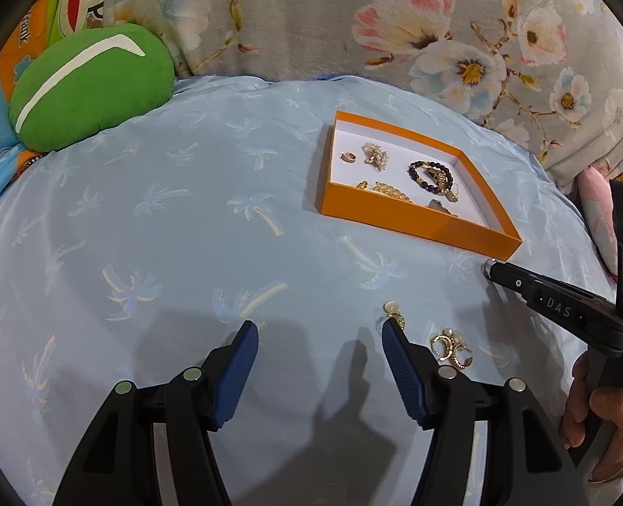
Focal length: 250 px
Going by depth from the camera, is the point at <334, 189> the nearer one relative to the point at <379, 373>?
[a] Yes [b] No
b
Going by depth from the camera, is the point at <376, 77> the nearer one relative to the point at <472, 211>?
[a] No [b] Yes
a
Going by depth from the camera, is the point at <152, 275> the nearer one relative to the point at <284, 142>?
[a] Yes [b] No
a
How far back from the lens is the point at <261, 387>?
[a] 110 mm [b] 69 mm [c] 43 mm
a
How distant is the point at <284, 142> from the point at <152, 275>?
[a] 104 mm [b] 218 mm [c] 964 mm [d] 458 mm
b
